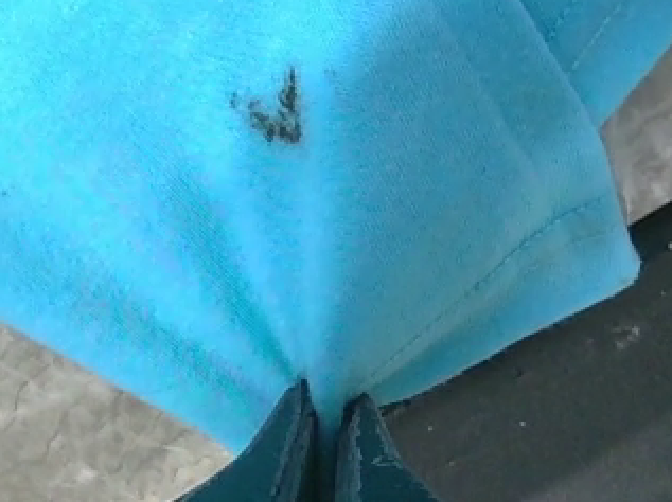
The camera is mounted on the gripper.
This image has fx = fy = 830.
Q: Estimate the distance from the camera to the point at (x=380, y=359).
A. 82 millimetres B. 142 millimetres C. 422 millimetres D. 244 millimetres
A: B.
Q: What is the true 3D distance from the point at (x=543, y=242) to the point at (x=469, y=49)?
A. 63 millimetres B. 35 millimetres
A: B.
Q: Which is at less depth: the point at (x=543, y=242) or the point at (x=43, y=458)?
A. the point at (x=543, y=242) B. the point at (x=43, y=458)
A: A.
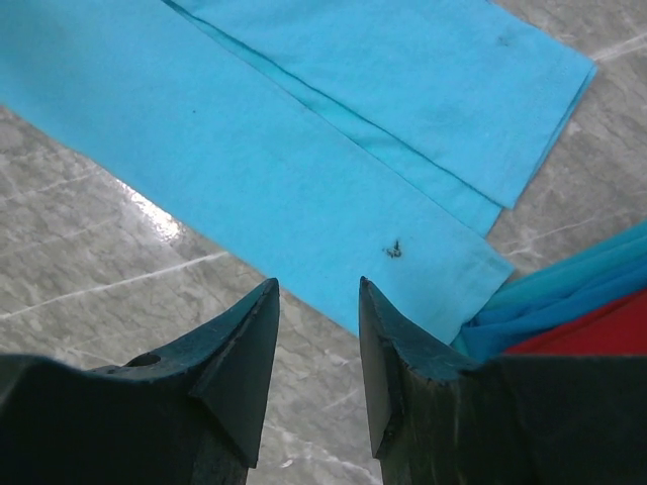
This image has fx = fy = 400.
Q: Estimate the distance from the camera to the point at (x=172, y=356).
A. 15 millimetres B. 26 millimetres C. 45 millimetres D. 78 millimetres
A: D.
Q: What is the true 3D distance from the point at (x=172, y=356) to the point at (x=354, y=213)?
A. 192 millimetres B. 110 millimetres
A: A.
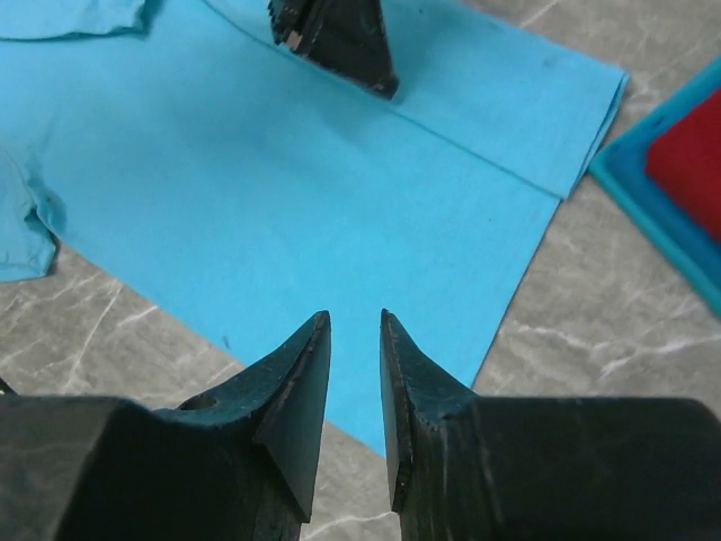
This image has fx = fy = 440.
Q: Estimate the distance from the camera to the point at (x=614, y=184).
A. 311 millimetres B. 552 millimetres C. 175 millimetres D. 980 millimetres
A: A.
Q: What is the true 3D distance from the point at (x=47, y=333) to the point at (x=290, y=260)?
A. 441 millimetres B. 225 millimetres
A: B.
